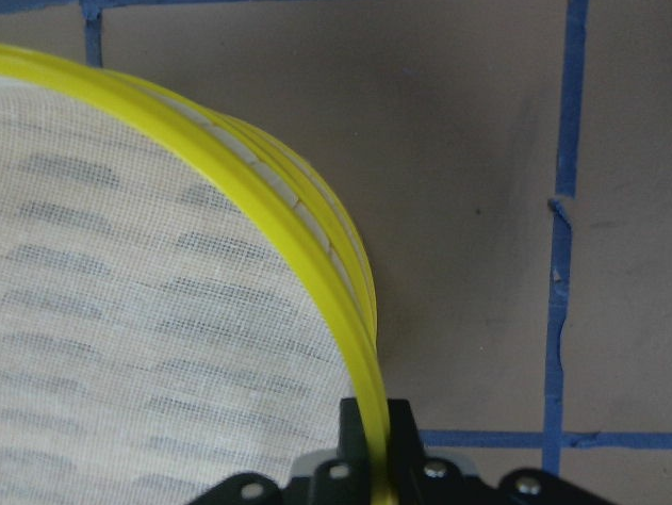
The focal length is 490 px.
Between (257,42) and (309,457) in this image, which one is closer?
(309,457)

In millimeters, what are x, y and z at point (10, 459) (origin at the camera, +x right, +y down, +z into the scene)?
(-114, 73, 172)

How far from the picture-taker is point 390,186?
0.254m

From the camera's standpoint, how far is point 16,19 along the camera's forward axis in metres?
0.253

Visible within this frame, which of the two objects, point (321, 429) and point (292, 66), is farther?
point (292, 66)

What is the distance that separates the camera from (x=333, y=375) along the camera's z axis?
0.522 feet

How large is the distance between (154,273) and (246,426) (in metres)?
0.060

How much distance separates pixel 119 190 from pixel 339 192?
12.6 cm

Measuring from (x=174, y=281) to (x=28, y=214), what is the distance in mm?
49

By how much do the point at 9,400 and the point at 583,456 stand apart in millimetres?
277

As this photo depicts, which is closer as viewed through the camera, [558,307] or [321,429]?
[321,429]

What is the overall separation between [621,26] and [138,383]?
0.261 m

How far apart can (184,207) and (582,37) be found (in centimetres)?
20.4

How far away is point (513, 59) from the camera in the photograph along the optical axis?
239mm

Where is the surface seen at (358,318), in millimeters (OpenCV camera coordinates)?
(6, 17, 129)

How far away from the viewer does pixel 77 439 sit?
17.2 centimetres

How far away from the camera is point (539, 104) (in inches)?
9.52

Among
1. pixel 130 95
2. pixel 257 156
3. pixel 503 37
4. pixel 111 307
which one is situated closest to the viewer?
pixel 130 95

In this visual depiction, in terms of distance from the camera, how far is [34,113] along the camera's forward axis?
5.66 inches

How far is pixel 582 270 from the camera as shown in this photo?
0.835 feet

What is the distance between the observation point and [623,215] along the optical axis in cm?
24.8

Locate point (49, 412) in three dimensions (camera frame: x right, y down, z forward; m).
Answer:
(-0.099, 0.055, 0.170)

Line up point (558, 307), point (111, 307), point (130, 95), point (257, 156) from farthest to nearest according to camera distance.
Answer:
point (558, 307)
point (111, 307)
point (257, 156)
point (130, 95)
